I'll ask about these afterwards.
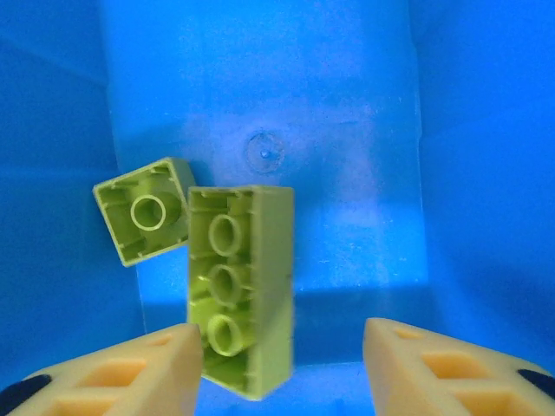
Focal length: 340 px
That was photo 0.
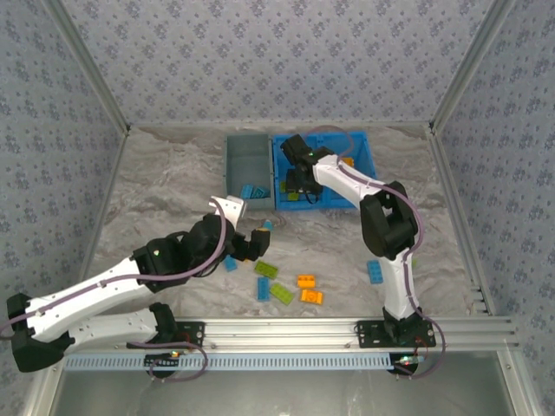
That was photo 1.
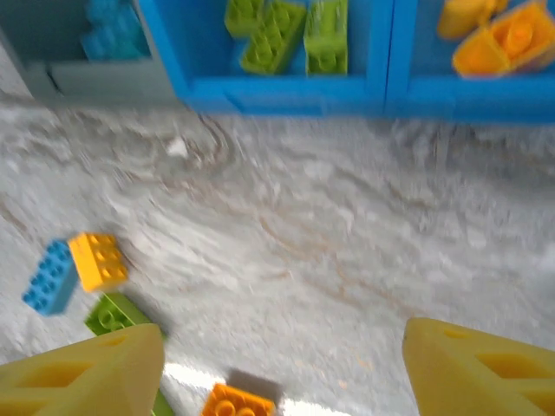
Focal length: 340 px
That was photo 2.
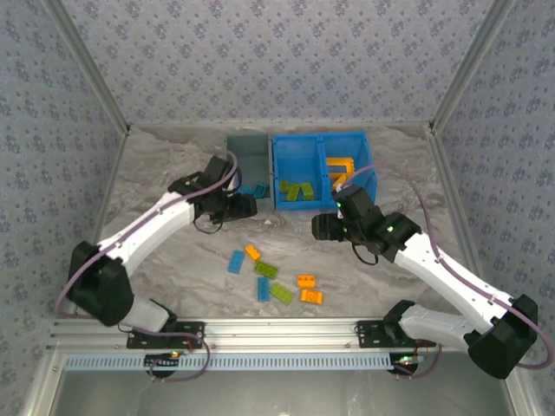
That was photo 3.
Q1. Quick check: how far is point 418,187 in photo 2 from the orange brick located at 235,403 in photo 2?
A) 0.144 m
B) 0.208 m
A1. B

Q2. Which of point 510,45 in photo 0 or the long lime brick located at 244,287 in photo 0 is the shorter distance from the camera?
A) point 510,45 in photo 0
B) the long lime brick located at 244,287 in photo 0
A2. A

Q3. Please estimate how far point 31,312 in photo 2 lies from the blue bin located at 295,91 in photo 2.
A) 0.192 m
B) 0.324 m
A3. B

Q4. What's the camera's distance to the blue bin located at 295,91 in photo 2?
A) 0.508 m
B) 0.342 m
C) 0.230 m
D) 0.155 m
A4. C

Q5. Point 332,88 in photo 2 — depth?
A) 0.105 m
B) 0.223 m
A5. B

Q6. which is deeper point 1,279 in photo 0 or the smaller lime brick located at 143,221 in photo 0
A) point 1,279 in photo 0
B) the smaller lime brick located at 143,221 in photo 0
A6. B

